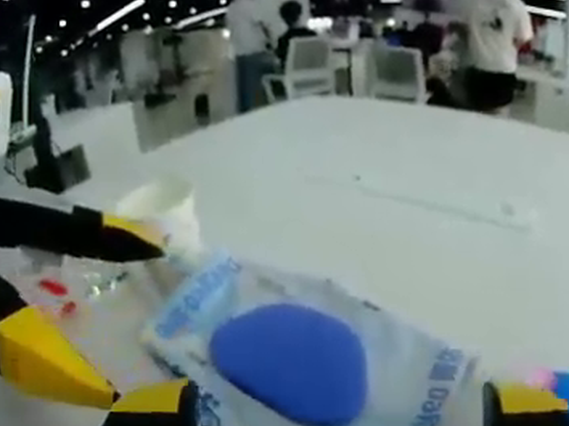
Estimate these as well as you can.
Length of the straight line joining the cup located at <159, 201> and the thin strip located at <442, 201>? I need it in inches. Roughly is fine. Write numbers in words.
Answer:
twelve inches
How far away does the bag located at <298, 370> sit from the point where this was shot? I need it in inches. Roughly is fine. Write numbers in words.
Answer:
seven inches
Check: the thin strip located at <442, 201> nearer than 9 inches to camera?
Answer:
no
